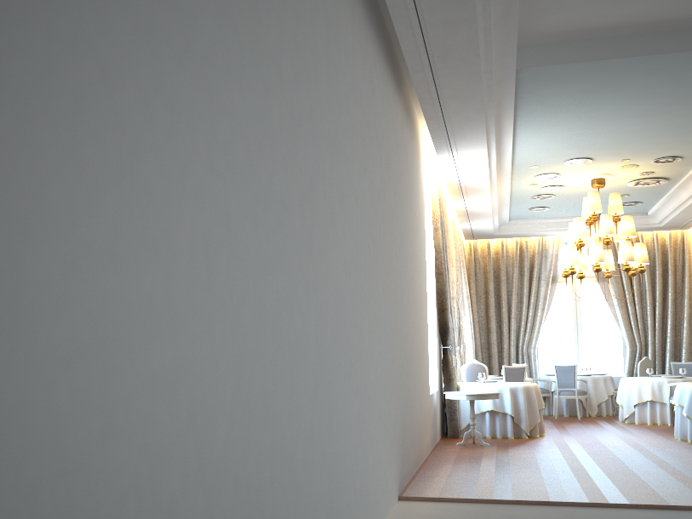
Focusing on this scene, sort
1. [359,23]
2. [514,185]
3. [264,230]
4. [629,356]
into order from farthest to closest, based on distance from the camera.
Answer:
[629,356] → [514,185] → [359,23] → [264,230]

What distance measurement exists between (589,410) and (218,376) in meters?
14.5

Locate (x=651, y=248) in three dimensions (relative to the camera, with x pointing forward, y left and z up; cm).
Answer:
(1772, -701, 24)

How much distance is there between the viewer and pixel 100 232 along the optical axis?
193cm

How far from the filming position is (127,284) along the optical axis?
206 centimetres

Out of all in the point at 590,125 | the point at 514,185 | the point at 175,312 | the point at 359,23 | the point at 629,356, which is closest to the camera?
the point at 175,312

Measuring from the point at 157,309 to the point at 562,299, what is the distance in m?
23.5

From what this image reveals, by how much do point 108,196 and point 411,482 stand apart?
6468 mm

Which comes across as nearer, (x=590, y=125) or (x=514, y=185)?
(x=590, y=125)

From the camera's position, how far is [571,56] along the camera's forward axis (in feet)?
26.4

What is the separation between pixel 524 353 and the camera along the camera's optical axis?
17.7 metres

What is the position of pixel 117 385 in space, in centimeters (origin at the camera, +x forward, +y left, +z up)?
(197, 61, -34)

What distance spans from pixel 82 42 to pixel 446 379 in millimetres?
10880

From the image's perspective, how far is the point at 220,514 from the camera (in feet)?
8.71

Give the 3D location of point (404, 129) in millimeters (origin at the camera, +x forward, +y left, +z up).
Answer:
(8748, -669, 1485)

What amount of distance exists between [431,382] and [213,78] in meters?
9.62

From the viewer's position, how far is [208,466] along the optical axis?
256 cm

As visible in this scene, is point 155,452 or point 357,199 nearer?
point 155,452

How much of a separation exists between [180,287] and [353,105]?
3470 mm

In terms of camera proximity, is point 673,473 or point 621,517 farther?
point 673,473

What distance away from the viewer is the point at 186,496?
2.38 m

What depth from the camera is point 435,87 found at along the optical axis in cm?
788

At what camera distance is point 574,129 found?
10.4 meters
